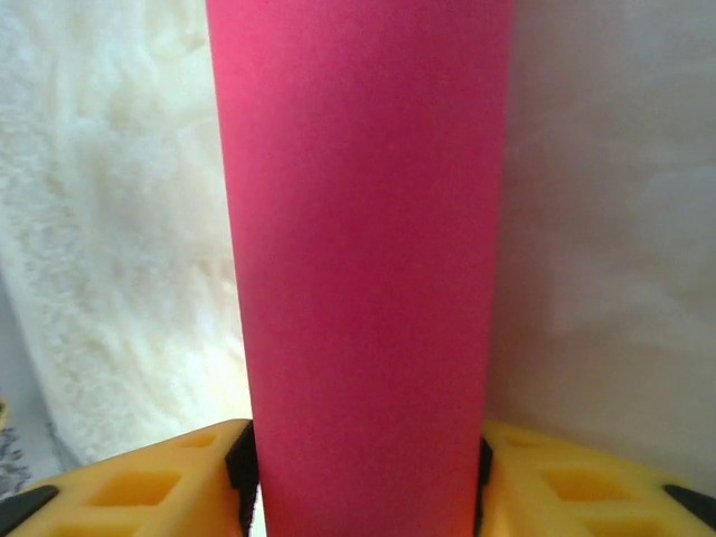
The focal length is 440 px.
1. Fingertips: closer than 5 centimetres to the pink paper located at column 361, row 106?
no
